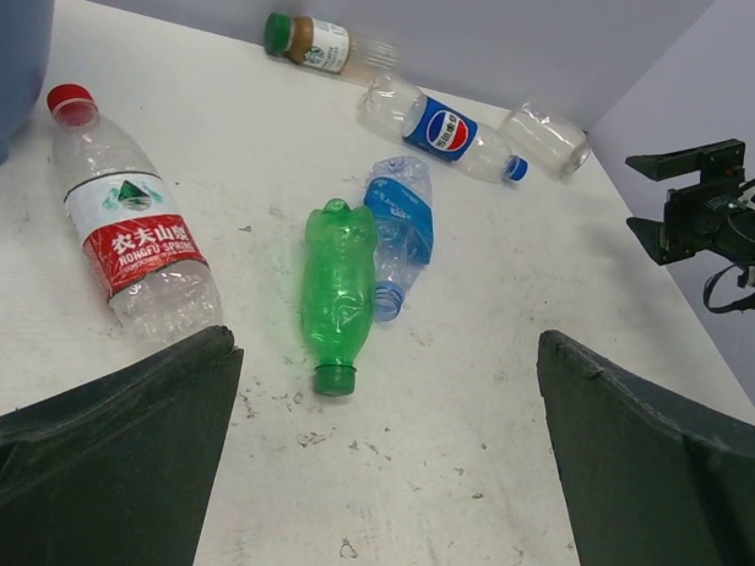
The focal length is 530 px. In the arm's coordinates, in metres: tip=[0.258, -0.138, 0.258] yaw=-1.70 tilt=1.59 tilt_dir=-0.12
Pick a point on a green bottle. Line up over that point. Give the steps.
Green bottle: at (342, 228)
Spot straight below the gripper: (192, 539)
Offset right in the picture ≈ 0.048 m
Offset up in the picture ≈ 0.229 m
Picture right, in the arm's axes = (cos(yaw), sin(yaw)) = (cos(-1.70), sin(-1.70)) = (-0.129, -0.992)
Picture up, in the arm's axes = (-sin(yaw), cos(yaw)) = (0.992, -0.129)
Move = offset right × picture right + offset up × picture up = 0.048 × (-0.129, -0.992) + 0.229 × (0.992, -0.129) = (0.221, -0.077) m
New position = tip + move = (0.258, -0.138) + (0.221, -0.077) = (0.479, -0.215) m
Length of the move = √(0.221² + (-0.077)²) = 0.234 m
Lined up to begin with (within 0.02 m)? 0.234 ≥ 0.02, so no
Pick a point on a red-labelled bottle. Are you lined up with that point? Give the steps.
Red-labelled bottle: at (140, 248)
Spot straight below the gripper: (192, 539)
Offset right in the picture ≈ -0.086 m
Offset up in the picture ≈ 0.155 m
Picture right, in the arm's axes = (cos(yaw), sin(yaw)) = (cos(-1.70), sin(-1.70)) = (-0.129, -0.992)
Picture up, in the arm's axes = (-sin(yaw), cos(yaw)) = (0.992, -0.129)
Move = offset right × picture right + offset up × picture up = -0.086 × (-0.129, -0.992) + 0.155 × (0.992, -0.129) = (0.165, 0.065) m
New position = tip + move = (0.258, -0.138) + (0.165, 0.065) = (0.423, -0.073) m
Length of the move = √(0.165² + 0.065²) = 0.177 m
Lined up (within 0.02 m)? 0.177 ≥ 0.02, so no
